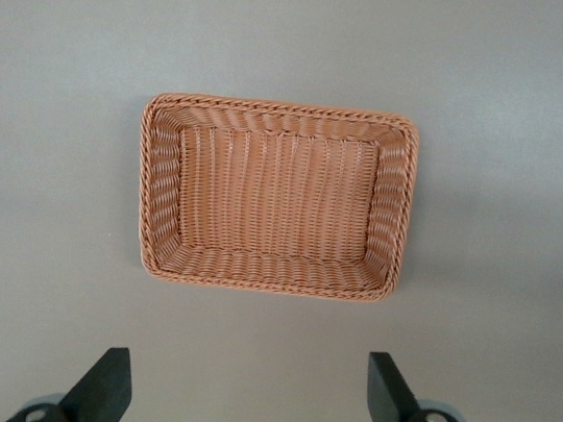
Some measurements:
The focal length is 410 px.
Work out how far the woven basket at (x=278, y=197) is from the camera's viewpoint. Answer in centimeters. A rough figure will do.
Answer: It's 58 cm away.
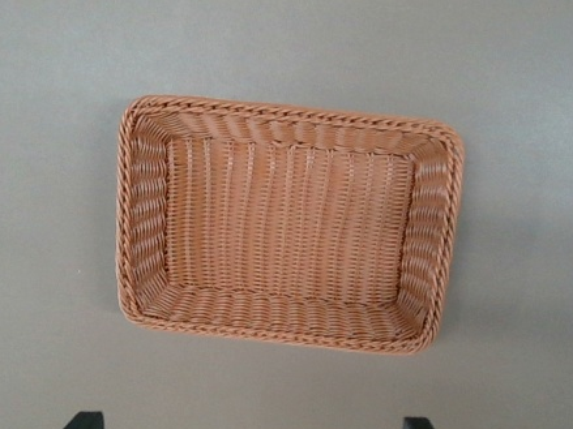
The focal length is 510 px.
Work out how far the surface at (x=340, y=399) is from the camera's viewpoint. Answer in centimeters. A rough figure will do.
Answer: It's 61 cm away.
